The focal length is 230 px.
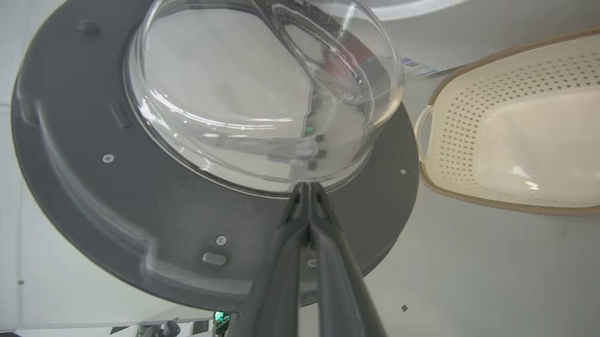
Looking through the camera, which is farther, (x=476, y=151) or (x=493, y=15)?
(x=476, y=151)

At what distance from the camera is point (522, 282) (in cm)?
33.7

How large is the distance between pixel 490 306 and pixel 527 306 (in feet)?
0.18

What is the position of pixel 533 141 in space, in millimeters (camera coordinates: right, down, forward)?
(380, -73, 357)

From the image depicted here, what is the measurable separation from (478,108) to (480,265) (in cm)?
27.6

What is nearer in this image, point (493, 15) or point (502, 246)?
point (493, 15)

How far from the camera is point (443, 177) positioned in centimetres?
36.1

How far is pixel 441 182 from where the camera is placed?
35.7 centimetres

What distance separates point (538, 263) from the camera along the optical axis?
12.78 inches

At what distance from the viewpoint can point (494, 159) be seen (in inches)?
14.62

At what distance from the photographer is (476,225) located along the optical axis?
0.43m

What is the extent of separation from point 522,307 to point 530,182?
195 millimetres

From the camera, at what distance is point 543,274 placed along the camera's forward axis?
31.5cm

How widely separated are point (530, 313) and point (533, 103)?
1.032ft

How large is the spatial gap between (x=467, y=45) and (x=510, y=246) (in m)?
0.34

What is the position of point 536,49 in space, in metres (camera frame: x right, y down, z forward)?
(0.291, -0.168, 0.263)

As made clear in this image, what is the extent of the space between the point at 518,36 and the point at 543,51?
0.228 feet

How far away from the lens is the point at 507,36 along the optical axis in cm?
31.3

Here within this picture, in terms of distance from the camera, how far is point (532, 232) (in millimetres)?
342

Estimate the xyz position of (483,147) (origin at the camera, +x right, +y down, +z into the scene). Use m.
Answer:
(0.301, -0.064, 0.369)
